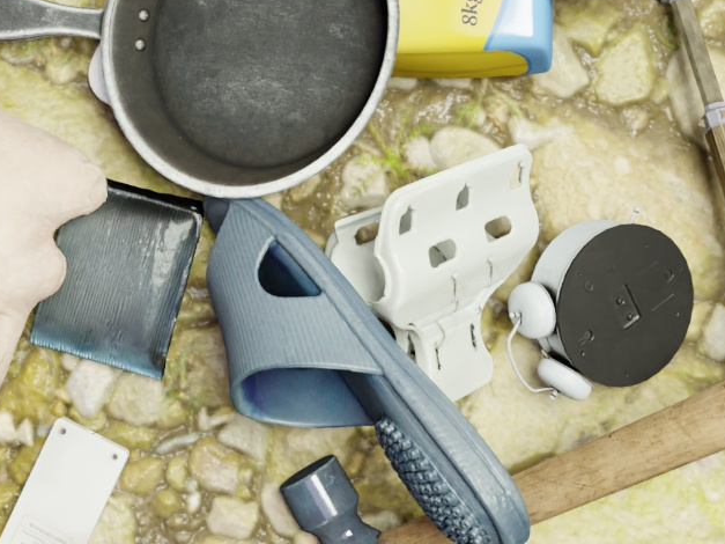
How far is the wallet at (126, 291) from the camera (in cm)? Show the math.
Edges: (139, 188), (93, 361)
Physical size: about 11.3 cm
Apparent size = sqrt((139 - 93)^2 + (361 - 188)^2) = 179 px
Focal length: about 1060 px
Depth = focal length * physical size / apparent size = 1060 * 11.3 / 179 = 66.9 cm
